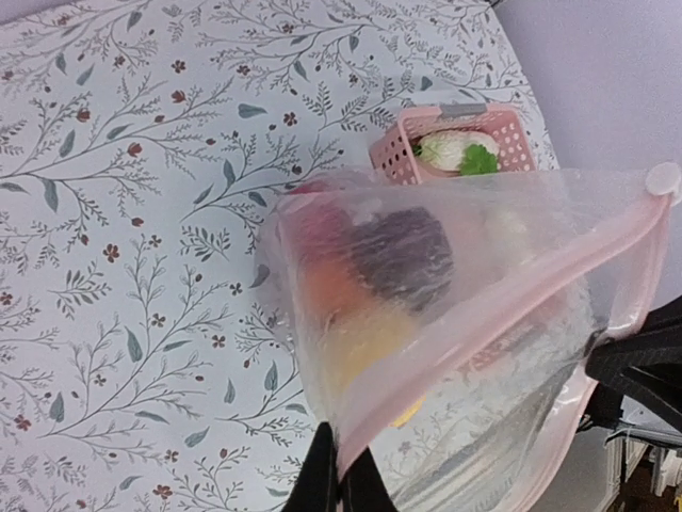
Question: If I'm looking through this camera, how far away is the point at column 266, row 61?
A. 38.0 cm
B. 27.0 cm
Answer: A.

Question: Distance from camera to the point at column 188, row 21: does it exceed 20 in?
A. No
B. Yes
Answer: A.

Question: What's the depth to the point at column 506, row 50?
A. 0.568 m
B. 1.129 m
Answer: A.

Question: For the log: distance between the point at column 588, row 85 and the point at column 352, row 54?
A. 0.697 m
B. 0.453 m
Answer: B.

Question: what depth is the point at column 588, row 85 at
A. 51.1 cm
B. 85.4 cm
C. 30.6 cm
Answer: A.

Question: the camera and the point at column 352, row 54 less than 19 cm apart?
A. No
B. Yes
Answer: A.

